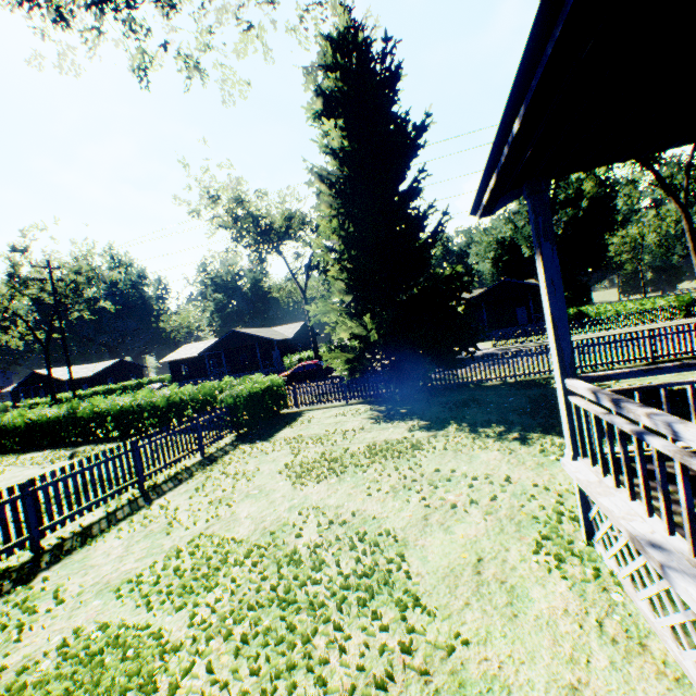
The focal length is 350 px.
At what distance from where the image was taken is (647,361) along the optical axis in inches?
540

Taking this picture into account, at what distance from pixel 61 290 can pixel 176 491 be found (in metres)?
49.4

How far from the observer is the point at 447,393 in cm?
1483

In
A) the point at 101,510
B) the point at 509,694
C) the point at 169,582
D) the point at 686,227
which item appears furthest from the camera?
the point at 686,227

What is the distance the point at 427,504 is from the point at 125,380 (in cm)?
7383

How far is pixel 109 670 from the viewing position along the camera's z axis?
3.63 metres

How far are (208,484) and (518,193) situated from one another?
901cm

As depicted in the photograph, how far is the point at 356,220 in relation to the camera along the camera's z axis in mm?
13375

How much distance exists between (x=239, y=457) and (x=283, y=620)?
7.03 m

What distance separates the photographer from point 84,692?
11.2 feet

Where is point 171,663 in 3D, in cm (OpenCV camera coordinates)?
(-183, 328, 361)

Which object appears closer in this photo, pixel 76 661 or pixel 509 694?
pixel 509 694

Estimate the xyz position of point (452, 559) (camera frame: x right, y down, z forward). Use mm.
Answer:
(1338, 2697, 4438)

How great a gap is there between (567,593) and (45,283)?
54781 mm

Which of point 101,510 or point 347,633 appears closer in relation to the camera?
point 347,633

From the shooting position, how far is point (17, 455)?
59.3 feet

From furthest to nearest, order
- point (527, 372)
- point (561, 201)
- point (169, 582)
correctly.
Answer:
point (561, 201)
point (527, 372)
point (169, 582)

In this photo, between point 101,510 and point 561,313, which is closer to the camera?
point 561,313

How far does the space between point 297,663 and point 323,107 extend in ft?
53.7

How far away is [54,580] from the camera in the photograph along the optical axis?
220 inches

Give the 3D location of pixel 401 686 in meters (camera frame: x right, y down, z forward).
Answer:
(0.46, 2.89, 2.97)

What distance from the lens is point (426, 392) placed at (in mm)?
13461

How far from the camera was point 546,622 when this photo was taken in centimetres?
333
